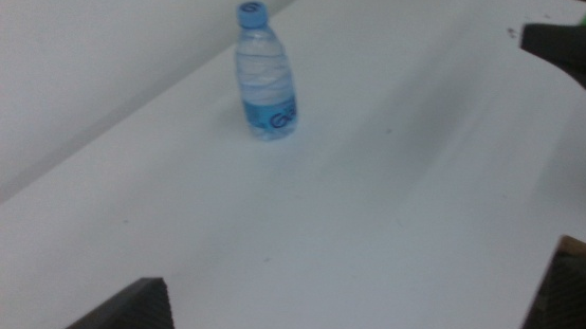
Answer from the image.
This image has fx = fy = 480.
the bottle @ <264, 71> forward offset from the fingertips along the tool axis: 17 in
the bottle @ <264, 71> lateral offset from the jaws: left 3 in
